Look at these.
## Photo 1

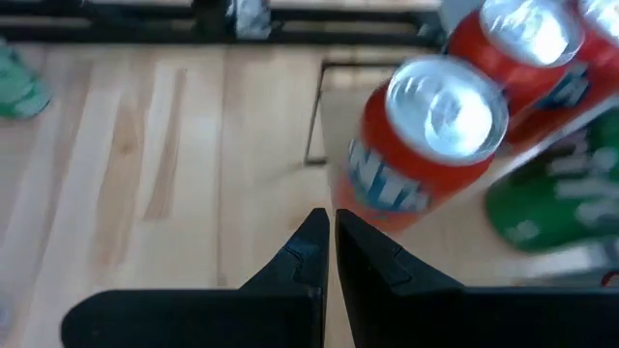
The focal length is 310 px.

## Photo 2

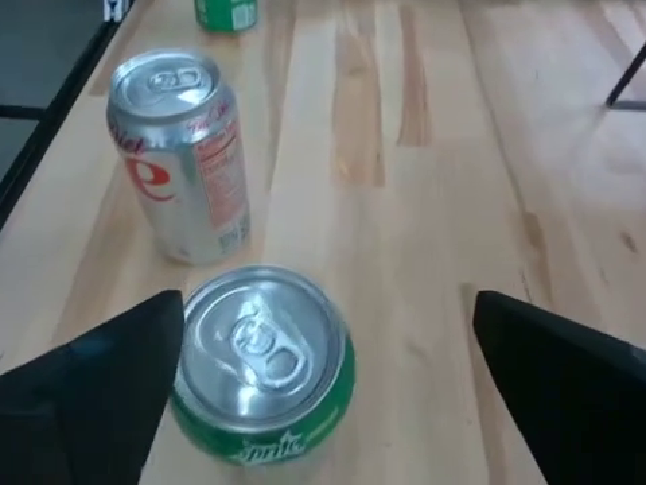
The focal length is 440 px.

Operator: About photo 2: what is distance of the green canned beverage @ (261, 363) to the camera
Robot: 135 mm
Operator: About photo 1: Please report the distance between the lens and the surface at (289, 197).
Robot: 396 mm
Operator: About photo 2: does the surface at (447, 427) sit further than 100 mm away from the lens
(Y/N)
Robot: Y
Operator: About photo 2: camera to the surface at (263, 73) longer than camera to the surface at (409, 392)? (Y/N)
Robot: Y
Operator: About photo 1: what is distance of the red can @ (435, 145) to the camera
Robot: 128 mm
